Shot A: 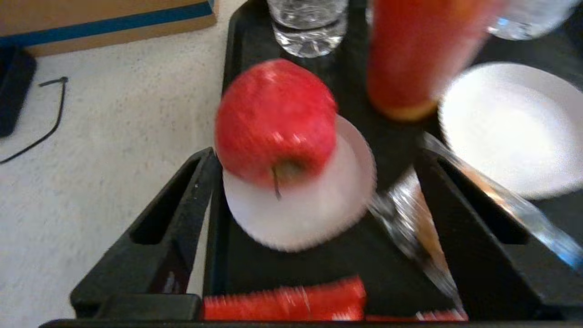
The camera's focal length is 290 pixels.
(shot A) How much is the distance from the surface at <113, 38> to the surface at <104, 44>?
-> 15 mm
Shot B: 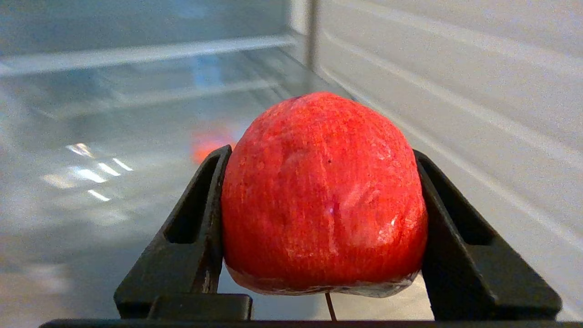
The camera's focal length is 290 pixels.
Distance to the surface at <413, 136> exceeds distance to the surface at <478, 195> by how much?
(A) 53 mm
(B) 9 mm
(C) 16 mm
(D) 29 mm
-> (A)
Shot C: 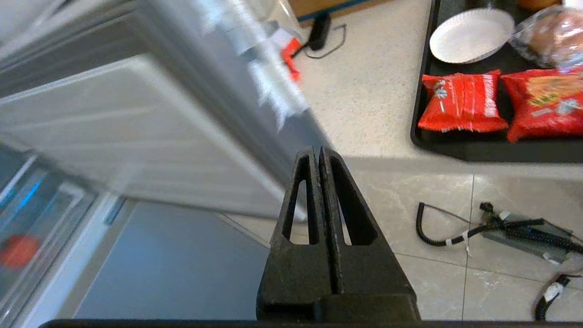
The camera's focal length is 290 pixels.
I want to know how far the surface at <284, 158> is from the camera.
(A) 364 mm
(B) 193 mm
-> (A)
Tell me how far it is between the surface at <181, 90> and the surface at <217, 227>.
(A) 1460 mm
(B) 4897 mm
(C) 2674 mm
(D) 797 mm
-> (D)
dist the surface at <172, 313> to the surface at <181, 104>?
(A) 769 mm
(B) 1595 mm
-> (A)
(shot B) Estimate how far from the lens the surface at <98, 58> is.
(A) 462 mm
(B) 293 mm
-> (A)
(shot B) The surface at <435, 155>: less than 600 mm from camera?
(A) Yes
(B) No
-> (A)
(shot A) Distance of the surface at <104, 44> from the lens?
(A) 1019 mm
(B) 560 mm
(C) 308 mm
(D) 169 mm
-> (C)
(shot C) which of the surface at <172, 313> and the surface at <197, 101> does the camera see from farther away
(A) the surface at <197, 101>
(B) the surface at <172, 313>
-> (B)
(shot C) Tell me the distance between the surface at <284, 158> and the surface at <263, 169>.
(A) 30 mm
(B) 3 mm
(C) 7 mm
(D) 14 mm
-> (A)
